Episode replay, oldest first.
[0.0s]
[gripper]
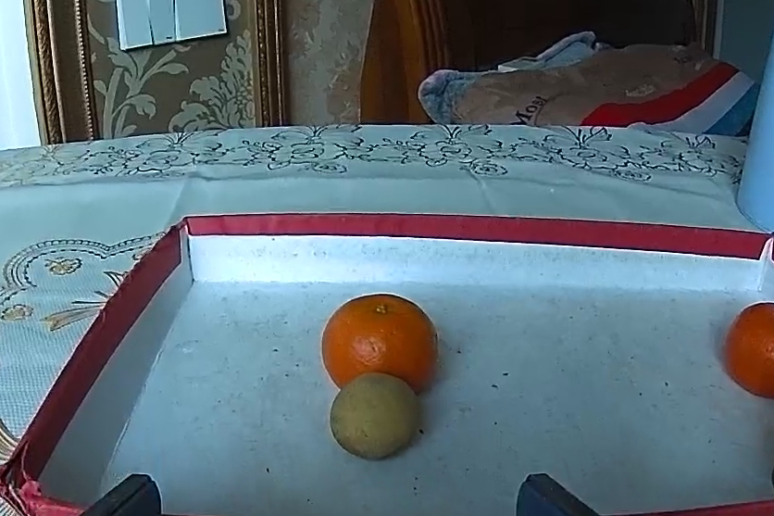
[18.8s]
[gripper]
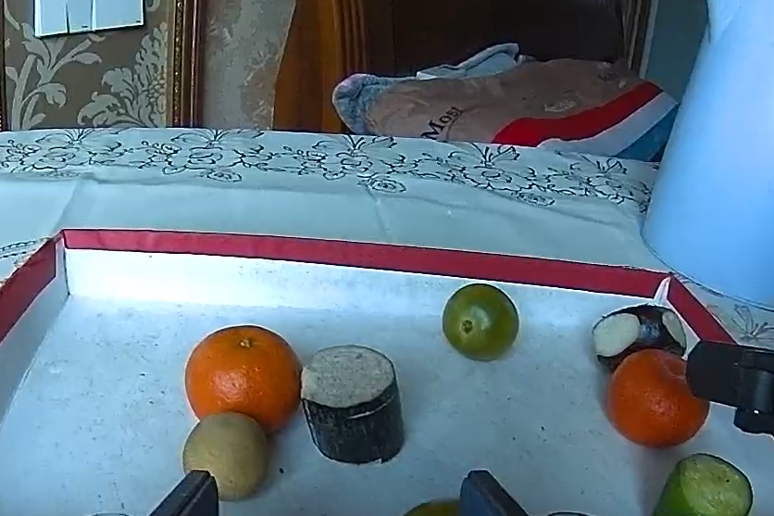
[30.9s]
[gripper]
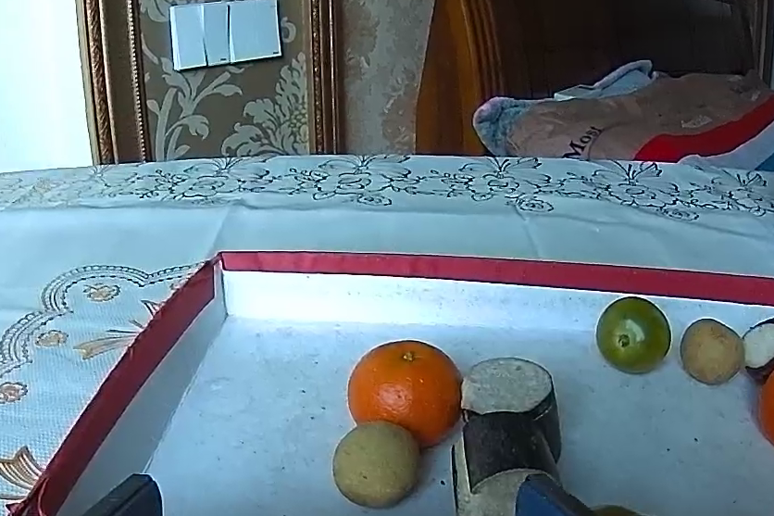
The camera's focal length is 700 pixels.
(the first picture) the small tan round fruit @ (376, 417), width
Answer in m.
Around 0.031 m across.
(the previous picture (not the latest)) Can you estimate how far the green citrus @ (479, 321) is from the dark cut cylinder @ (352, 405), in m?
~0.093 m
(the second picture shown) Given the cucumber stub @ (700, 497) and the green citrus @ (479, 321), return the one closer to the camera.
Closer: the cucumber stub
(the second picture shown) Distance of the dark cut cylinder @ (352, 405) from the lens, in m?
Its depth is about 0.228 m.
